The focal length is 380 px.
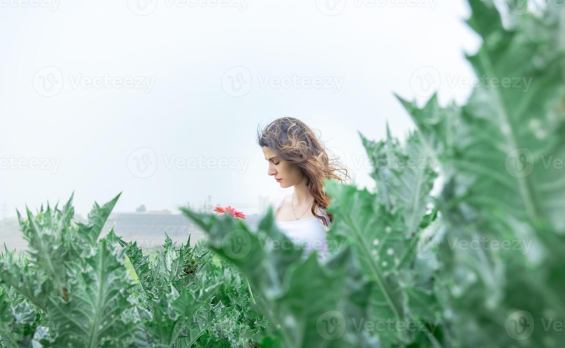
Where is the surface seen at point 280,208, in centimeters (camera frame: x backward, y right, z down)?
(-287, -2, 26)

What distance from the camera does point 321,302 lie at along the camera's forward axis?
0.97 ft

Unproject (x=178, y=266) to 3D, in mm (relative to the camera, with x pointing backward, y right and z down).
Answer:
(-928, -256, 228)

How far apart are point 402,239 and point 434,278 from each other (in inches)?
2.4

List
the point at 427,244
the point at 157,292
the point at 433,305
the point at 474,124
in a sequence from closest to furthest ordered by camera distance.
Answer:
the point at 474,124 < the point at 433,305 < the point at 427,244 < the point at 157,292

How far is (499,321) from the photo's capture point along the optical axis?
0.93 feet

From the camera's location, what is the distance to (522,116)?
0.96 ft

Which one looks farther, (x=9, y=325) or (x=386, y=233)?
(x=9, y=325)

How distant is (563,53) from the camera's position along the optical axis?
0.85ft

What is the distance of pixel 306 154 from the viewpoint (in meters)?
2.31

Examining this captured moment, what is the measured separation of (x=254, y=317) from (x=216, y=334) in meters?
0.34

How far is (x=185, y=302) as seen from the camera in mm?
586

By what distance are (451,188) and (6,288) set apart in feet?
3.40

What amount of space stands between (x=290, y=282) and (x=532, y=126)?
0.22 m

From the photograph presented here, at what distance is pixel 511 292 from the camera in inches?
10.2

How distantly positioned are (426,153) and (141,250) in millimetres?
752

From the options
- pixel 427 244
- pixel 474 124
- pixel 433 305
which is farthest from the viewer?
pixel 427 244

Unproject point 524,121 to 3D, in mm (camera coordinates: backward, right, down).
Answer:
(-291, 187, -41)

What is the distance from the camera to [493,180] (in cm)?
31

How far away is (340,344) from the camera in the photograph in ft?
1.05

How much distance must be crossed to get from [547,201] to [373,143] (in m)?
0.30

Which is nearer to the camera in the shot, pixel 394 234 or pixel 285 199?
pixel 394 234

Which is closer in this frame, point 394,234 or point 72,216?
point 394,234
